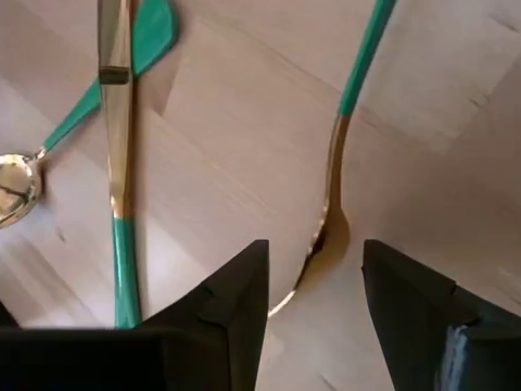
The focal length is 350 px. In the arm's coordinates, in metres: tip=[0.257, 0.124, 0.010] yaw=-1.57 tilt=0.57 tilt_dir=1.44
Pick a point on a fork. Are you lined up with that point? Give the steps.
Fork: at (330, 201)
Spot straight below the gripper: (340, 237)
Offset right in the image ~ -0.004 m
Offset up in the image ~ 0.013 m
Image right, in the arm's axes = (cos(yaw), sin(yaw)) = (cos(-1.57), sin(-1.57)) = (0.001, -1.000)
Image up, in the arm's axes = (-sin(yaw), cos(yaw)) = (1.000, 0.001)
Move = offset right * image right + offset up * image up = -0.004 * (0.001, -1.000) + 0.013 * (1.000, 0.001) = (0.013, 0.004) m
Target = tip + move = (0.257, 0.124) + (0.013, 0.004) = (0.270, 0.128) m
Length of the move = sqrt(0.013**2 + 0.004**2) = 0.014 m
Lined up (within 0.02 m)? 0.014 < 0.02, so yes
